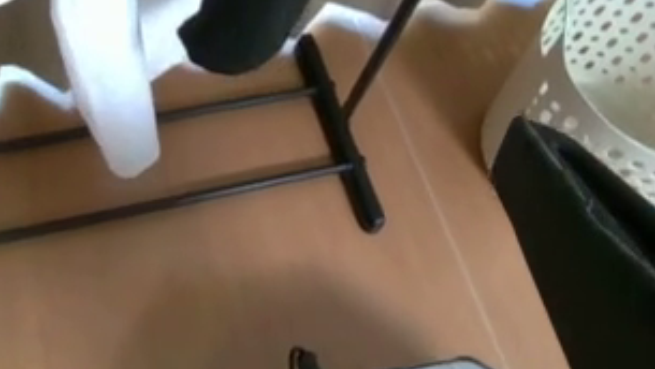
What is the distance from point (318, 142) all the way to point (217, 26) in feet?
2.647

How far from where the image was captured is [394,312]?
1.216 meters

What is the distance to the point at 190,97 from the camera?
129.1cm

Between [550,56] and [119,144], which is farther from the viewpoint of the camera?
[550,56]

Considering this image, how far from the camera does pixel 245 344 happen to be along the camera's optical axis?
1.128 m

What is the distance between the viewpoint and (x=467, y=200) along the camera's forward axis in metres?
1.346

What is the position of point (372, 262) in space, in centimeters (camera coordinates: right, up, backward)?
(7.2, -13.4, -124.4)

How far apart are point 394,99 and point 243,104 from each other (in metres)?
0.299

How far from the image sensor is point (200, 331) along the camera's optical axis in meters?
1.117

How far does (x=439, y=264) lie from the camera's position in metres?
1.275

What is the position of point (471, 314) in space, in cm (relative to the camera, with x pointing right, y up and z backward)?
(23.6, -21.9, -125.3)

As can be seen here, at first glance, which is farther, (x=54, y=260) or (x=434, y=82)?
(x=434, y=82)

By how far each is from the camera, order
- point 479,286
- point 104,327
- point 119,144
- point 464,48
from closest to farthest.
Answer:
point 119,144, point 104,327, point 479,286, point 464,48

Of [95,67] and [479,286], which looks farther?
[479,286]

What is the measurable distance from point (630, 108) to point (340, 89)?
1.838 feet

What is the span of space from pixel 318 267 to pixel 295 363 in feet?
1.009

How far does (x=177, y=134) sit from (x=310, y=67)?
296 mm

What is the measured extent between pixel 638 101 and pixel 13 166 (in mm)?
1180

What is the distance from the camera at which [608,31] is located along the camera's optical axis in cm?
137.7

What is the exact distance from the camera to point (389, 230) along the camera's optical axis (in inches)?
50.31

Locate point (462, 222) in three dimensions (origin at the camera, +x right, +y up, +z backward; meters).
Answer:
(0.234, -0.066, -1.325)

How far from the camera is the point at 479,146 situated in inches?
55.52

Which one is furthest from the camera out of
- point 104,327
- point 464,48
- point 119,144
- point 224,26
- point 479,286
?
point 464,48
